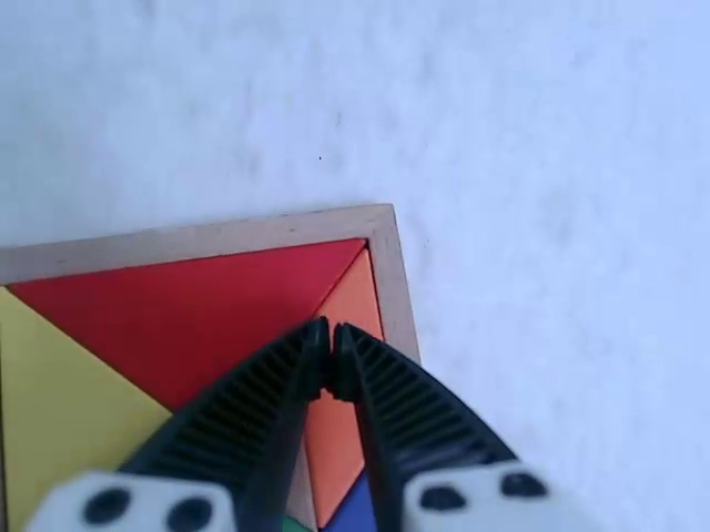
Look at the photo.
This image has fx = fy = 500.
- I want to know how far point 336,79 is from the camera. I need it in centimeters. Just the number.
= 15.4
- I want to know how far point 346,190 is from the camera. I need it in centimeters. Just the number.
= 14.9
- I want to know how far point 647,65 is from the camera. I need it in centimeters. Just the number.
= 17.5
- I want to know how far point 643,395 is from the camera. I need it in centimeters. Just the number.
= 15.5
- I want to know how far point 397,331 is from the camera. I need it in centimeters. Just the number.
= 14.3
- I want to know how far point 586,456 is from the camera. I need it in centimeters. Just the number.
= 14.8
